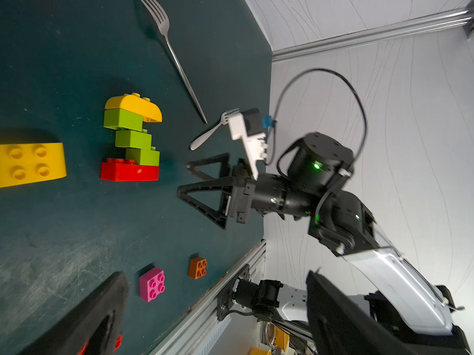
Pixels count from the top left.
Question: Is a left pan the correct fix for the pink brick at <151, 282> being off-centre?
Answer: Yes

Question: In standard pixel coordinates, does the pink brick at <151, 282> have a smaller x-coordinate than the yellow rounded brick at <1, 166>?
Answer: No

Question: Assuming they are the same real size, which would fill less of this camera's frame, the pink brick at <151, 282> or the yellow rounded brick at <1, 166>?
Answer: The pink brick

